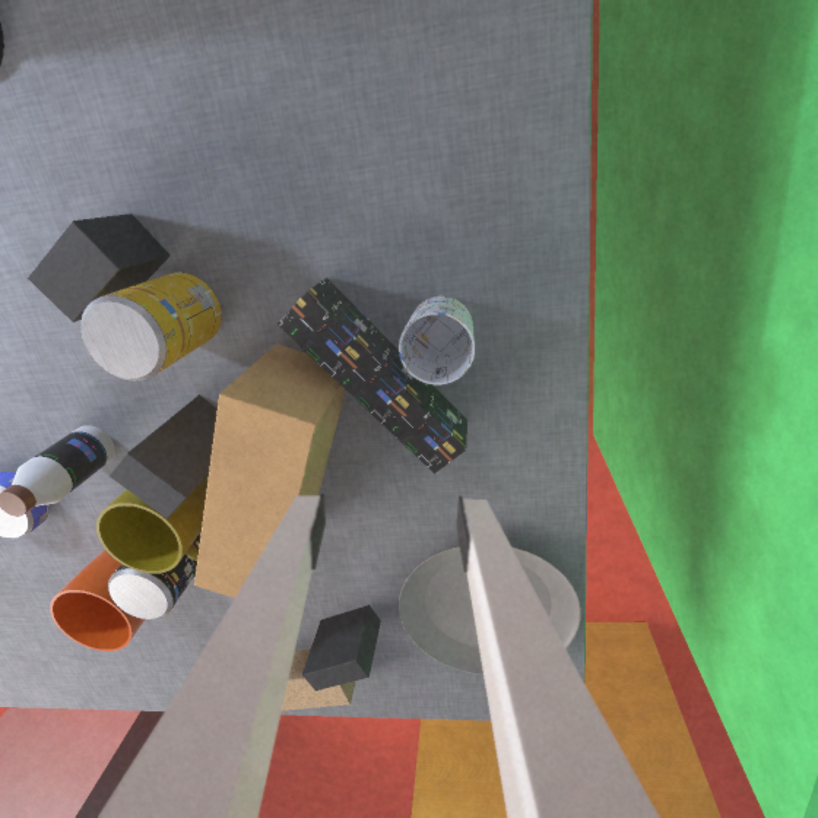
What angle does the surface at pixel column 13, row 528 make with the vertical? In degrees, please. Approx. 89 deg
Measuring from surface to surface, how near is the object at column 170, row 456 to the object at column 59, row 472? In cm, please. Approx. 10.6 cm
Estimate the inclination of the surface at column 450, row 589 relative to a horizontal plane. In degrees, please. Approx. 0 deg
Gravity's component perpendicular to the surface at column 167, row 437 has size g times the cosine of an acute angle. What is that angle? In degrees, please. Approx. 90 deg
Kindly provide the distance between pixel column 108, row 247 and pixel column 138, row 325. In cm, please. Approx. 7.9 cm
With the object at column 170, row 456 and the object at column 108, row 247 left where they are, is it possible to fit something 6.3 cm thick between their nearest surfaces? Yes
